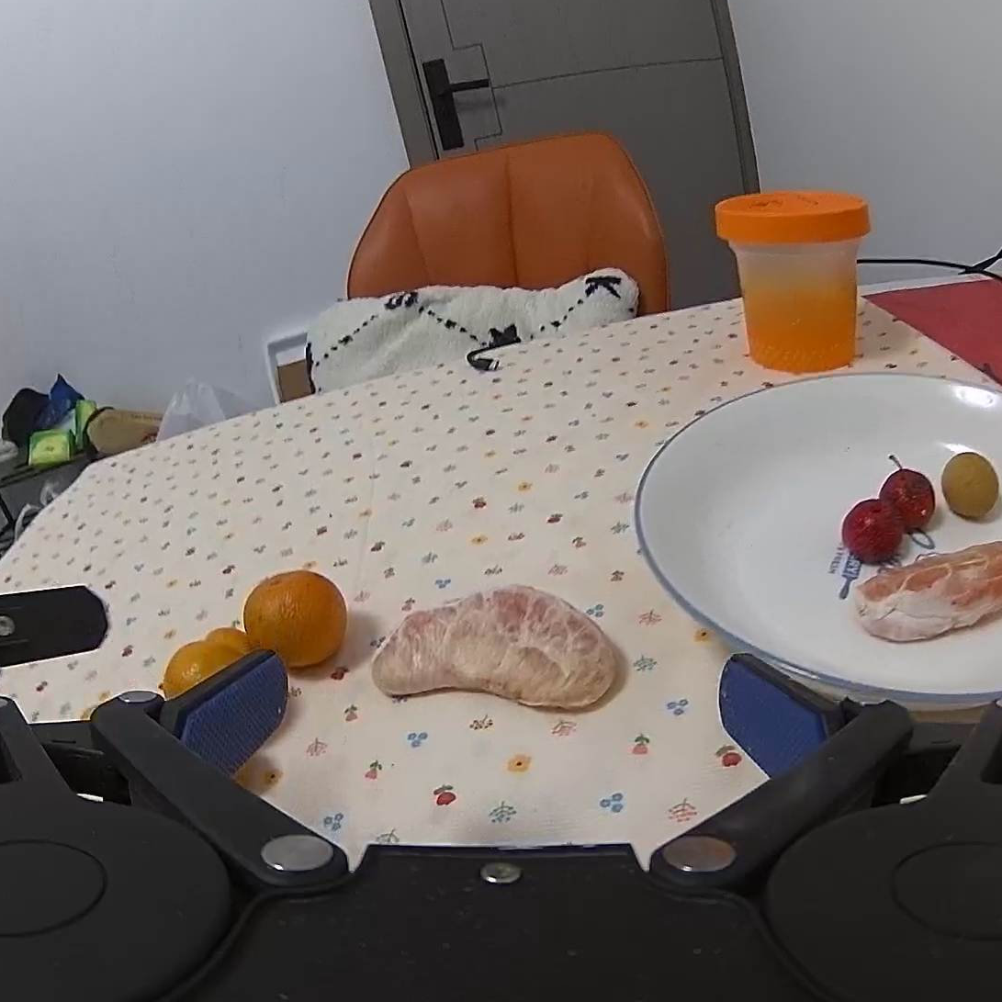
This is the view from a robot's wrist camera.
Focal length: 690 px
For my lab report, what is the width of the pomelo segment seen at 500,645, in metres? Number only.
Answer:
0.041
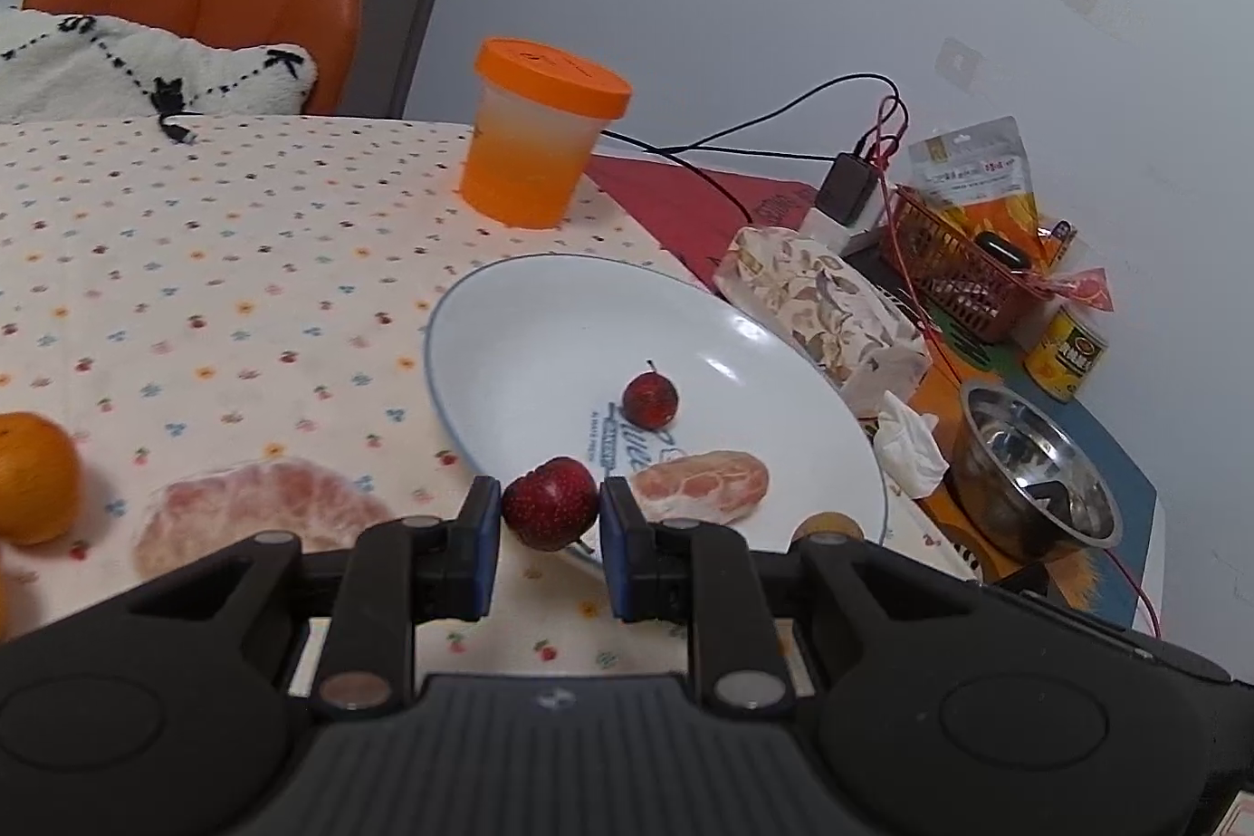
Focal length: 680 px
For my lab report, what is the width of the small red fruit seen at 650,399, in metres? Number only.
Answer:
0.026
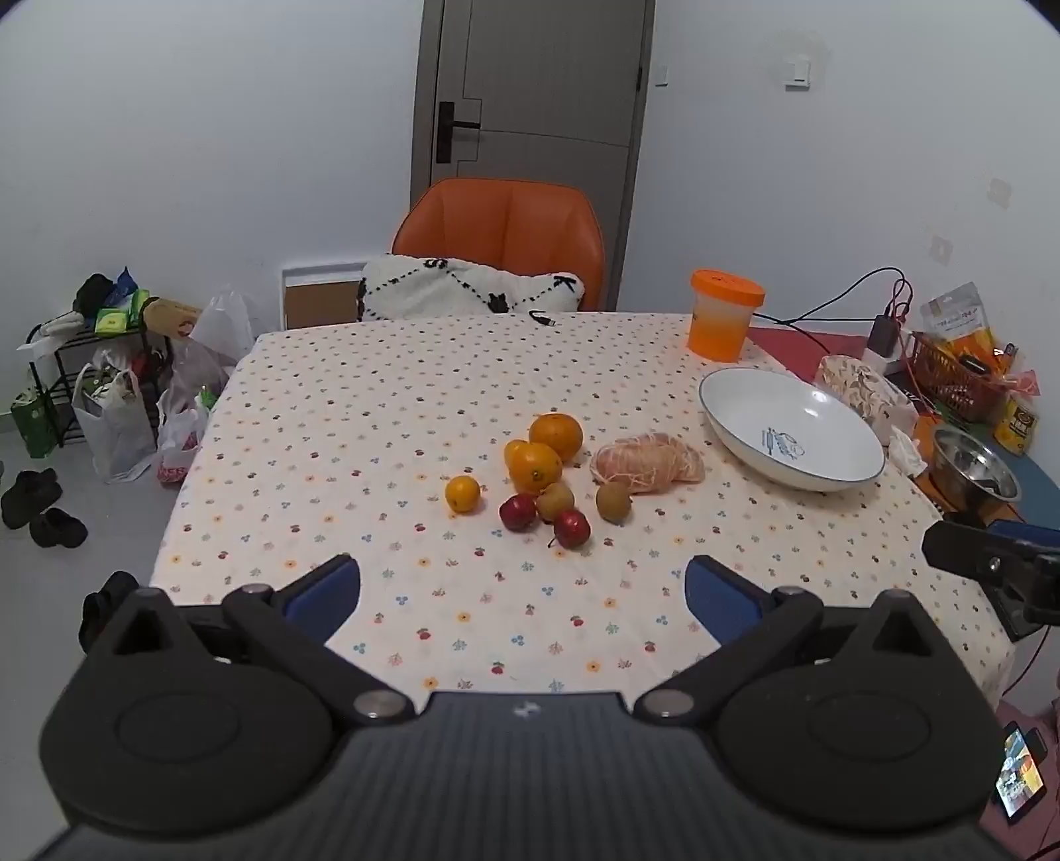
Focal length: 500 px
For my lab report, what is the width of the fruit seen at 539,474, in metres? Number only.
Answer:
0.038
